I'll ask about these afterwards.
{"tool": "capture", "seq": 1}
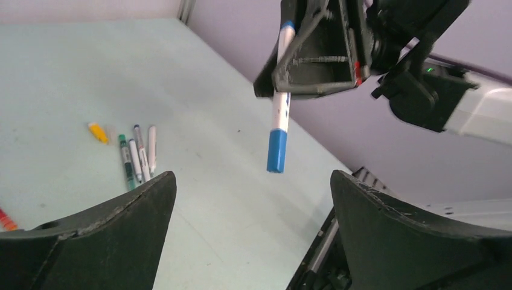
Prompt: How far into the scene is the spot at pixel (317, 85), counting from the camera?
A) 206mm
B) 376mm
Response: A

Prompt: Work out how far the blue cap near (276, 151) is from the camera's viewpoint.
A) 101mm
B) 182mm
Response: B

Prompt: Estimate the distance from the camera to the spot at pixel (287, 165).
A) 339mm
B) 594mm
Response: B

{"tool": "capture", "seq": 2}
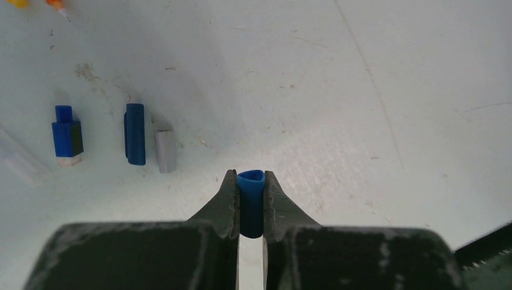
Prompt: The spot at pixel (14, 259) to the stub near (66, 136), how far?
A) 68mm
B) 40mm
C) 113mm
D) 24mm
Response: C

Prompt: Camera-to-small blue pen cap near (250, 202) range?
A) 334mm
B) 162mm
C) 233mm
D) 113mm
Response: D

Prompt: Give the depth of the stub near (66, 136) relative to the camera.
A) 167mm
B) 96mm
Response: A

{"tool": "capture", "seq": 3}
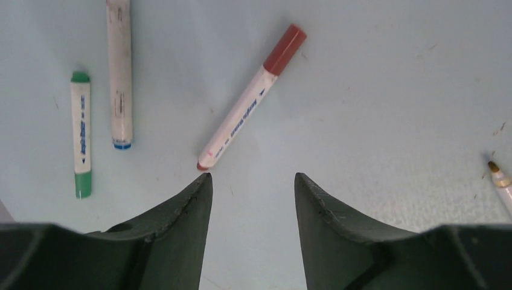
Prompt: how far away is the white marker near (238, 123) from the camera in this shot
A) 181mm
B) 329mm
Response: A

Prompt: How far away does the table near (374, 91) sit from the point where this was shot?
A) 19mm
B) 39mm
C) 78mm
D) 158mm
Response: D

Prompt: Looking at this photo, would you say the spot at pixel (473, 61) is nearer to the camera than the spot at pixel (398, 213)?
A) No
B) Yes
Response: B

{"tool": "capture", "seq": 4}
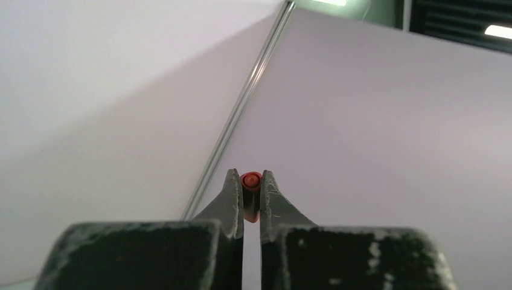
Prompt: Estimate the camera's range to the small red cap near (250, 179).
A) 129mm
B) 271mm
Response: A

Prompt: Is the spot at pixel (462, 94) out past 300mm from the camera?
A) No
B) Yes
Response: B

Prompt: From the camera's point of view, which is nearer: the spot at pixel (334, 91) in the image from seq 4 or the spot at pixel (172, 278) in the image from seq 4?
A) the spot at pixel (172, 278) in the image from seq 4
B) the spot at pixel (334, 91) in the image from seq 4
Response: A

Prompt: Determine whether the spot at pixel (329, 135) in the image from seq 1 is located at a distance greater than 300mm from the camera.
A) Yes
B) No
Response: A

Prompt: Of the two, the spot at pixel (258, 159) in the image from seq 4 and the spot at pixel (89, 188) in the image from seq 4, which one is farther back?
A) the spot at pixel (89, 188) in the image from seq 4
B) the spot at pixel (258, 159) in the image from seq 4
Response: B

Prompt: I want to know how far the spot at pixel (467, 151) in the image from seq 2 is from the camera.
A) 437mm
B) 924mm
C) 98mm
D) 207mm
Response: D

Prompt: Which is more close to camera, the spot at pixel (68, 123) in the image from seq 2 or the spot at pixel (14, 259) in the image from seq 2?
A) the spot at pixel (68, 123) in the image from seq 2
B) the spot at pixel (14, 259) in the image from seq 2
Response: A

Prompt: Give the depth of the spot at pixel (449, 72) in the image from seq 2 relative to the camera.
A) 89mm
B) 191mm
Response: B

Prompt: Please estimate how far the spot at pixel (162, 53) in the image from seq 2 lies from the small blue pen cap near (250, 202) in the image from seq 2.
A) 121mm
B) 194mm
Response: A

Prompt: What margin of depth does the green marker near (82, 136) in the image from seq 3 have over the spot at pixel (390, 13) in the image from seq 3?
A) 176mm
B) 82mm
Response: B

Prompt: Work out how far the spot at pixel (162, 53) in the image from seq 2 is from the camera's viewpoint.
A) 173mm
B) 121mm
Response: A

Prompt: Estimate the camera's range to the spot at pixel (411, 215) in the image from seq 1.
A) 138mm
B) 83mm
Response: B

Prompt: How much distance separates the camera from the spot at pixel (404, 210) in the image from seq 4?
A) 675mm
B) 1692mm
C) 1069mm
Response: A

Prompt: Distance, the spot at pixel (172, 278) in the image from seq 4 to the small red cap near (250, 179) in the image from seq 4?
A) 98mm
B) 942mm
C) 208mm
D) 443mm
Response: A

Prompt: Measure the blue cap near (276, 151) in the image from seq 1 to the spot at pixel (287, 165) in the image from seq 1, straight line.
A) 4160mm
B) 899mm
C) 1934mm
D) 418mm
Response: D

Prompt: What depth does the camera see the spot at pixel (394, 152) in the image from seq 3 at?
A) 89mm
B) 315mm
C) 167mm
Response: C

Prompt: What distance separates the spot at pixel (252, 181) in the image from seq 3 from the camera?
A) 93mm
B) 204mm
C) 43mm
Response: B

